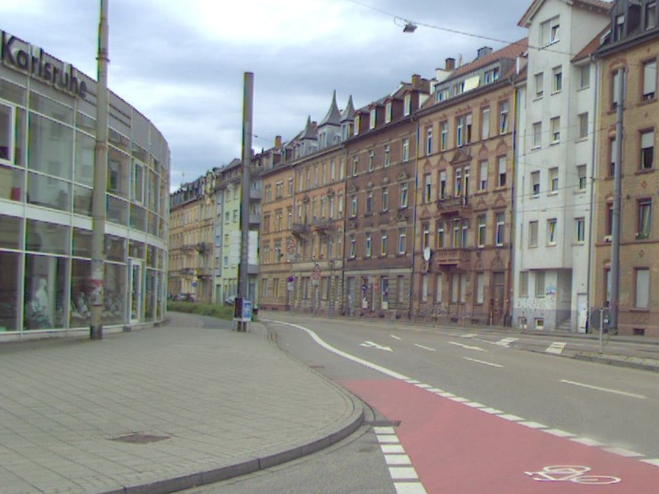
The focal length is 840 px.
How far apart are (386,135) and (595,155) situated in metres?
25.6

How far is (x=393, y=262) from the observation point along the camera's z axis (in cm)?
6481

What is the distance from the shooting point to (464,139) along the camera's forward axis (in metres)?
56.0

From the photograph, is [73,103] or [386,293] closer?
[73,103]

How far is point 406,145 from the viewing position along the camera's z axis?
63.8 meters

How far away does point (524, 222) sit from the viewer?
158 feet

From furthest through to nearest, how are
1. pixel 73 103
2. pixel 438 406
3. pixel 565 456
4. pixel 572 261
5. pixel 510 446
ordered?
pixel 572 261
pixel 73 103
pixel 438 406
pixel 510 446
pixel 565 456

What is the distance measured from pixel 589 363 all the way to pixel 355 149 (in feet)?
182

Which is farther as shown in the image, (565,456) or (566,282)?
(566,282)

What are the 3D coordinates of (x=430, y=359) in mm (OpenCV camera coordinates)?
(2413, 2562, 19503)

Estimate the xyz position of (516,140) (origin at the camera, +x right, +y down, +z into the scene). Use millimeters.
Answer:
(11450, -6247, 50493)

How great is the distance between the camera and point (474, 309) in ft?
176

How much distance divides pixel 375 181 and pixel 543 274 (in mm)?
23853

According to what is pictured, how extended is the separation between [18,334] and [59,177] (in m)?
5.59

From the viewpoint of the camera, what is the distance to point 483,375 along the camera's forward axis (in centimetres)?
1596

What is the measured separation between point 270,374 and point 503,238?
38546 millimetres

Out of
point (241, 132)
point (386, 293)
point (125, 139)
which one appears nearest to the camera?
point (125, 139)

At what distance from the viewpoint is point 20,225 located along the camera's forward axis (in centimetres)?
2172

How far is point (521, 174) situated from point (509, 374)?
3414 cm

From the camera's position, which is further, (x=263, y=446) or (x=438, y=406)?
(x=438, y=406)

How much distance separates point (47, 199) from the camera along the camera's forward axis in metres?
23.2

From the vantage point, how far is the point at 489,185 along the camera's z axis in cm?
5293

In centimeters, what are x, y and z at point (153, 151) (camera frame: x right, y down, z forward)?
(-649, -341, 3226)
